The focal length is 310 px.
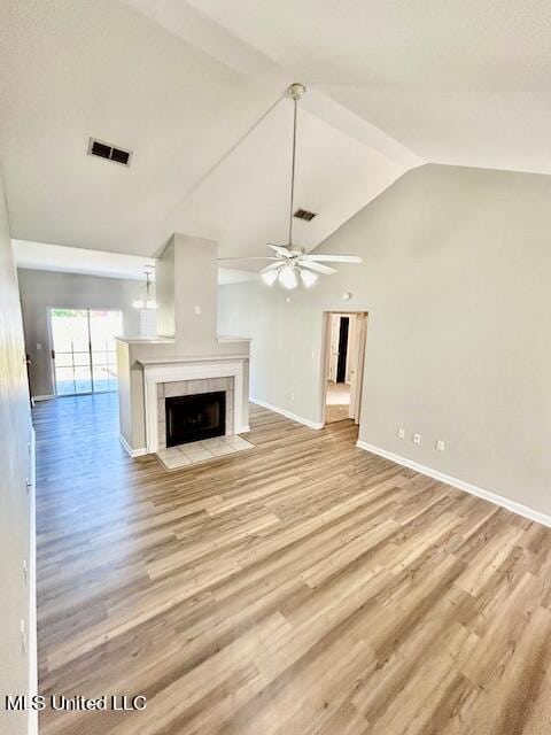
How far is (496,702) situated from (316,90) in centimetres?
417

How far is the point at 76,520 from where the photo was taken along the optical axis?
3.03 m

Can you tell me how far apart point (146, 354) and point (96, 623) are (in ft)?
10.2

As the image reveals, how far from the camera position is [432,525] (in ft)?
10.2

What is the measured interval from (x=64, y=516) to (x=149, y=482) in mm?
892

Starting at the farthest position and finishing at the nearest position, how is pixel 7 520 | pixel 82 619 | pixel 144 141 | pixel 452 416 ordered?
pixel 452 416 → pixel 144 141 → pixel 82 619 → pixel 7 520

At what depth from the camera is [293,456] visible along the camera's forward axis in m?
4.62

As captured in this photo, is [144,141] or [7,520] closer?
[7,520]

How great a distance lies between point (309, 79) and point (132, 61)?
1.22 metres

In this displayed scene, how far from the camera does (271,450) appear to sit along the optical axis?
480cm

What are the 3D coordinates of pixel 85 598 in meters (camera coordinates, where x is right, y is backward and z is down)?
(-1.35, -2.20, 1.65)

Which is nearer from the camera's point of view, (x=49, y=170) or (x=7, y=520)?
(x=7, y=520)

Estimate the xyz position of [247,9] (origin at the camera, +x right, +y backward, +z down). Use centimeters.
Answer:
(-14, -154, -178)

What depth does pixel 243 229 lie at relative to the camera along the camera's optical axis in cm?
455

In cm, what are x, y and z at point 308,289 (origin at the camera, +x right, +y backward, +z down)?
(60, -570, -143)

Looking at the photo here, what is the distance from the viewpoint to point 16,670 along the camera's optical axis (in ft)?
3.91

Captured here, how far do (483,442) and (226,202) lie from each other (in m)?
4.28

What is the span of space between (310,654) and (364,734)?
43cm

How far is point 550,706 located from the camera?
5.43ft

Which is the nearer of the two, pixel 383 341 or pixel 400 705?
pixel 400 705

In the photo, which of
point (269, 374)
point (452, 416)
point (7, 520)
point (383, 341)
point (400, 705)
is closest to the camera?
point (7, 520)

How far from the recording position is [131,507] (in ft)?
10.7

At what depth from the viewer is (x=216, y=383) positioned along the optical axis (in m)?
5.17
